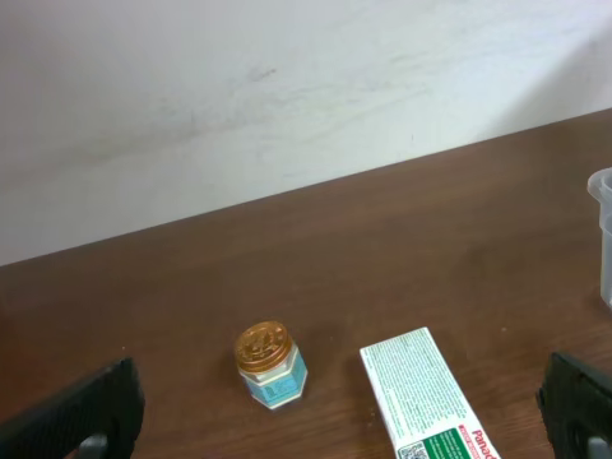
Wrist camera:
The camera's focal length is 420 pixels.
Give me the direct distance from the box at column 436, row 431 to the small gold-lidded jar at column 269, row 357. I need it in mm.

Around 116mm

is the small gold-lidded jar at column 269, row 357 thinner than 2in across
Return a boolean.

True

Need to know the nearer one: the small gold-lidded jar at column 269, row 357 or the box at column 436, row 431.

The box

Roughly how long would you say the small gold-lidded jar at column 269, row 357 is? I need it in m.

Around 0.059m

